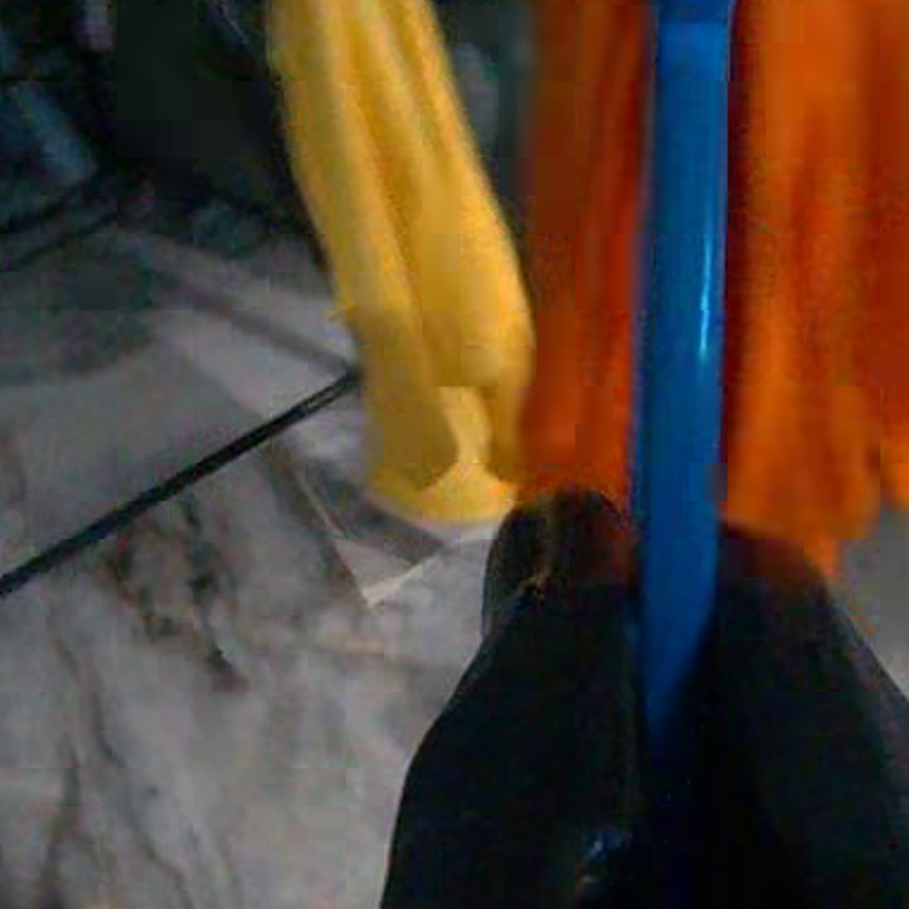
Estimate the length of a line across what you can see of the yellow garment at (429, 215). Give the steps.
Actual span ≈ 11.5 cm
Opposite edges: (321, 233), (495, 205)
Span in pixels = √((495 − 321)² + (233 − 205)²) = 176 px
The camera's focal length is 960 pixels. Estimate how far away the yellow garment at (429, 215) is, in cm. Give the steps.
Distance from the camera = focal length × actual span ÷ span in pixels = 960 × 11.5 ÷ 176 = 62.7 cm
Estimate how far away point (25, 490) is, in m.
1.070
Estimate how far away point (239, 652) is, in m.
0.905
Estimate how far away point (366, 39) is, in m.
0.550
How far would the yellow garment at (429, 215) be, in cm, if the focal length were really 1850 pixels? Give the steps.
Distance from the camera = focal length × actual span ÷ span in pixels = 1850 × 11.5 ÷ 176 = 120.9 cm
